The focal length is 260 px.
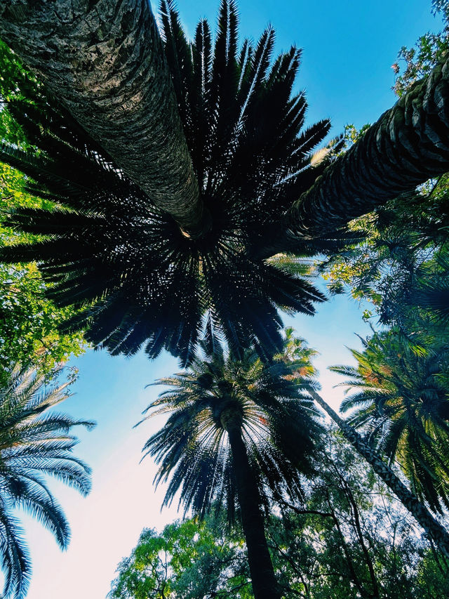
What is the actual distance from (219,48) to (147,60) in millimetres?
3305

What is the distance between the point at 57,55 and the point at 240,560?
567 inches

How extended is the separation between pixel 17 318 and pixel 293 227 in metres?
6.59

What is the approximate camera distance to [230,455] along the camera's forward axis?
10281 mm

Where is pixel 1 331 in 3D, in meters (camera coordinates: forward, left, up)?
(5.85, 4.96, -0.70)

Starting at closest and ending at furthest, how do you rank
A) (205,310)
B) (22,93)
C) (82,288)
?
(22,93) → (82,288) → (205,310)

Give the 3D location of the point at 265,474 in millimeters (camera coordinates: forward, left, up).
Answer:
(9500, -1485, -6321)

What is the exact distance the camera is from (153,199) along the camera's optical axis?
2973 mm

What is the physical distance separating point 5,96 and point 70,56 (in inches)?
194

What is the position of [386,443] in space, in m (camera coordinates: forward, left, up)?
(11.20, -6.90, -6.14)

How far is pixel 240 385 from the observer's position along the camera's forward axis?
401 inches

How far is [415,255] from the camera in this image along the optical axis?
18.9 feet

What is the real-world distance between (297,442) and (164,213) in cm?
834

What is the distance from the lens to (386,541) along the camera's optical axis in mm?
7023

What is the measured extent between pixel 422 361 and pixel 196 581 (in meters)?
12.5

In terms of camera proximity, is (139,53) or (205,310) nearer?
(139,53)

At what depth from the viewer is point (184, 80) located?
3996 mm

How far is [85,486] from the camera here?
354 inches

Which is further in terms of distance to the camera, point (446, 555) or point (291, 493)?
point (291, 493)

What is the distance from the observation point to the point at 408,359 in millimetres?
10781

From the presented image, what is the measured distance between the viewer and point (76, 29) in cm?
106

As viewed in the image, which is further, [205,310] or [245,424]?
[245,424]

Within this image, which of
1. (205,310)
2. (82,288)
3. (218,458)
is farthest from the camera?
(218,458)
